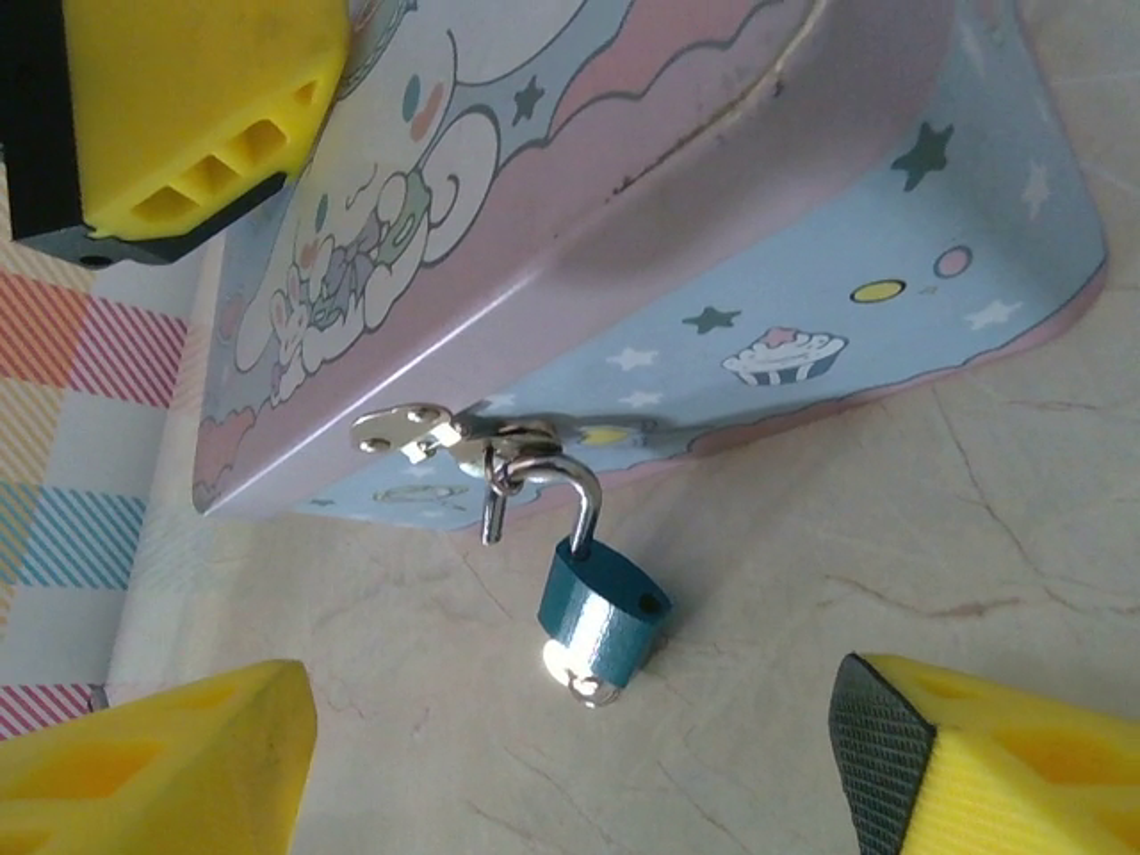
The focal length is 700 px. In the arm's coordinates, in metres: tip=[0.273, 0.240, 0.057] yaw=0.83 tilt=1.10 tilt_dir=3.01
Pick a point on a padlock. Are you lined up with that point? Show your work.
Padlock: at (602, 610)
Where the gripper would land if lowered straight down: (780, 691)
Error right in the picture ≈ -0.023 m
Error up in the picture ≈ 0.014 m
Picture right, in the arm's axes = (cos(yaw), sin(yaw)) = (cos(0.83), sin(0.83)) = (0.675, 0.738)
Picture up, in the arm's axes = (-sin(yaw), cos(yaw)) = (-0.738, 0.675)
Move = error right * picture right + error up * picture up = -0.023 * (0.675, 0.738) + 0.014 * (-0.738, 0.675) = (-0.026, -0.008) m
New position = tip + move = (0.273, 0.240) + (-0.026, -0.008) = (0.247, 0.232) m
Length of the move = sqrt((-0.026)^2 + (-0.008)^2) = 0.027 m
Lined up (within 0.02 m)? 0.027 >= 0.02, so no
